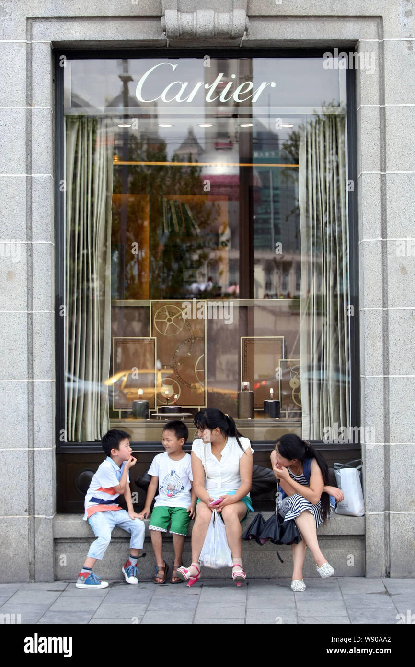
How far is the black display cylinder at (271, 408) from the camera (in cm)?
688.3
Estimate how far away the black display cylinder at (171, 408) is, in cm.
694.9
